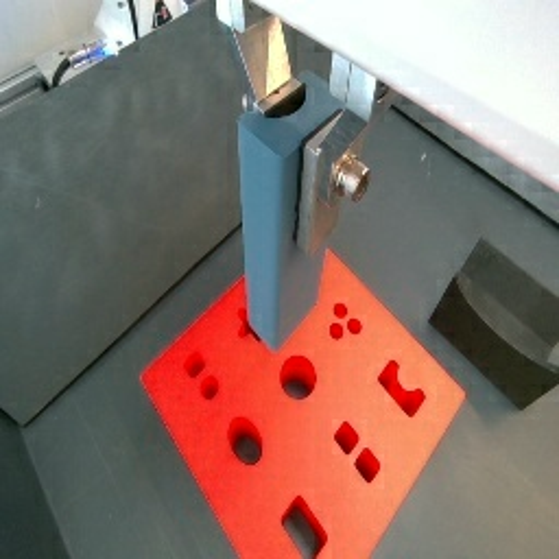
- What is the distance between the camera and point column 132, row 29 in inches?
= 24.7
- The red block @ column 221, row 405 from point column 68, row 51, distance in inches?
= 24.6
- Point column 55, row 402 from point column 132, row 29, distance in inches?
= 20.3
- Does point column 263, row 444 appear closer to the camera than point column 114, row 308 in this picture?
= Yes
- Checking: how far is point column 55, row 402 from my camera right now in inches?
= 15.0
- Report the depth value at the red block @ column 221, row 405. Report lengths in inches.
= 12.9
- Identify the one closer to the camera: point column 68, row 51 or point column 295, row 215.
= point column 295, row 215
